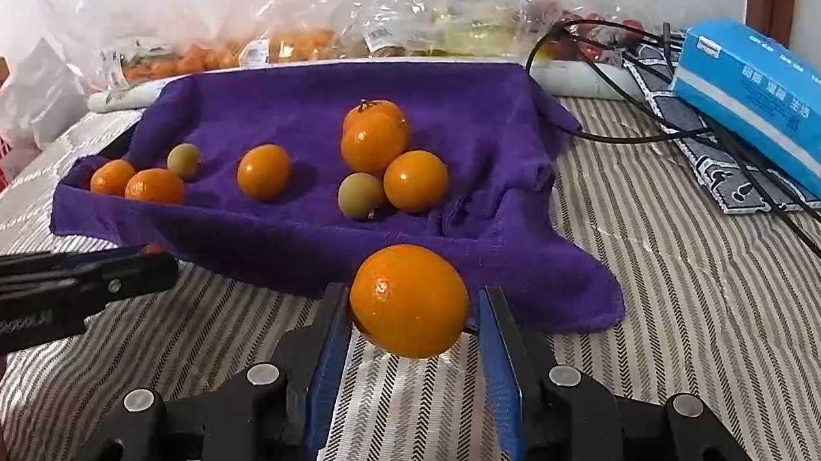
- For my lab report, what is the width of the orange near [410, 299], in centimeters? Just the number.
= 3.3
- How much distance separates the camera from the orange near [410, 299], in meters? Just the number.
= 0.105
